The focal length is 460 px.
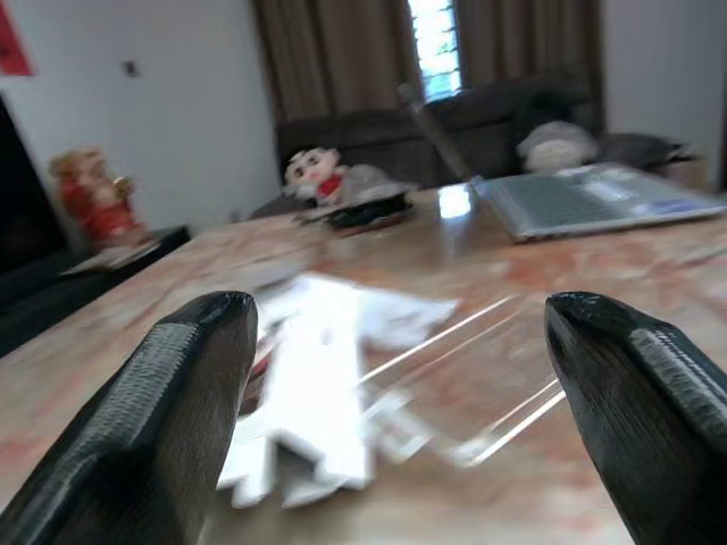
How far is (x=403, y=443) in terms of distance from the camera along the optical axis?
286 mm

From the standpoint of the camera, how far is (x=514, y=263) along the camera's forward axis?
1.697 feet

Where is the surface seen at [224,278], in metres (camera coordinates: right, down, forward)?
(-0.208, 0.013, 0.690)

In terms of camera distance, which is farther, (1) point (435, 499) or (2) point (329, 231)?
(2) point (329, 231)

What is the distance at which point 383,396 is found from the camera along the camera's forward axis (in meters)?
0.334

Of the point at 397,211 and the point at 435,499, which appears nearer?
the point at 435,499

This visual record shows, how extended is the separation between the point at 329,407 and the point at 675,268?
1.175ft

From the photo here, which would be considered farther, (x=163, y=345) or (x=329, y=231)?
(x=329, y=231)

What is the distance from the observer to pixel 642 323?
0.075 meters

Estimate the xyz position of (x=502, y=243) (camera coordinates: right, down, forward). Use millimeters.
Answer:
(177, -33, 588)

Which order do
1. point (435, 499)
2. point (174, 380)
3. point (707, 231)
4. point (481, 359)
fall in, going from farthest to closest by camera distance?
point (707, 231)
point (481, 359)
point (435, 499)
point (174, 380)

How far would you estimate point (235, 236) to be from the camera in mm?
945

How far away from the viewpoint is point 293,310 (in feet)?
1.392

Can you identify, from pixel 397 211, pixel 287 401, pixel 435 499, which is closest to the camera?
pixel 435 499

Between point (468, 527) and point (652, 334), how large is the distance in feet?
0.627

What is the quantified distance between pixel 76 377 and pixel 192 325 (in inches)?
19.13

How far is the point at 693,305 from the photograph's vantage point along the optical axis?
0.369 m

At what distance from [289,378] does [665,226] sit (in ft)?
1.575

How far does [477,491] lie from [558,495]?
4.0 cm

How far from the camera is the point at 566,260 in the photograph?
19.72 inches

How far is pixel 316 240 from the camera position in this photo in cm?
79.5

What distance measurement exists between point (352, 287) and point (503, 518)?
30.4cm

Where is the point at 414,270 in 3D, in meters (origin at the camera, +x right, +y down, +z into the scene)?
(0.061, 0.001, 0.558)
